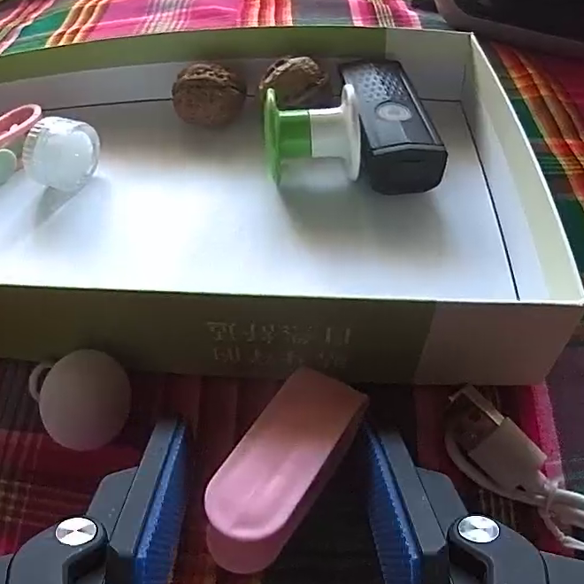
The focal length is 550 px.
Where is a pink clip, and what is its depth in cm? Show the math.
Position in the image: (280, 467)
Edge pixels: (238, 442), (317, 498)
Size in the image = √((317 − 238)² + (498 − 442)²) = 97 px
Actual size ≈ 2.0 cm
Depth = focal length × actual size / size in the image = 550 × 2.0 / 97 = 11.3 cm
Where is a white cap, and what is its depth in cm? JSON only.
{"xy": [63, 153], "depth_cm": 18.2}
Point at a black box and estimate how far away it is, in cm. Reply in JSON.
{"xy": [395, 126], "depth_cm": 17.4}
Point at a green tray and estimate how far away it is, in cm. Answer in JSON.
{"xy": [187, 321], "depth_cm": 12.1}
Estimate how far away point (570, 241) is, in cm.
16.7
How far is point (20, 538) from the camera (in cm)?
11.6
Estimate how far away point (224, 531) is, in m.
0.095
